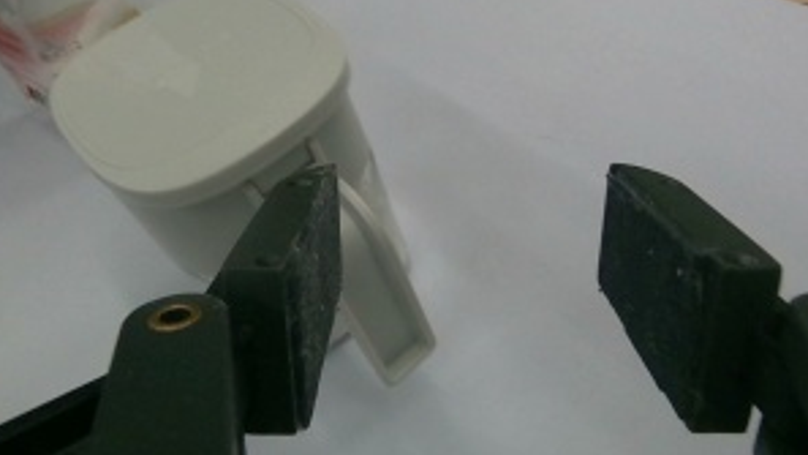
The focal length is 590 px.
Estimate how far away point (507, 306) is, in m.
0.23
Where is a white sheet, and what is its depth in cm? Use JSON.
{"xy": [556, 58], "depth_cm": 31.5}
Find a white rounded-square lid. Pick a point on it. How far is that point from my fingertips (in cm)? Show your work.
Where the fingertips would meet: pixel (472, 216), depth ≈ 11.2 cm
White rounded-square lid: pixel (197, 93), depth ≈ 16.9 cm
Forward = object depth − fingertip depth = 16.9 − 11.2 = 5.7 cm
Right of the fingertips ≈ -7.4 cm
Down from the fingertips ≈ -3.2 cm
Straight-line distance = √(forward² + right² + down²) = √(5.7² + (-7.4)² + (-3.2)²) = 9.9 cm
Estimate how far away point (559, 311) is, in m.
0.22
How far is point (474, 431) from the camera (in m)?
0.20
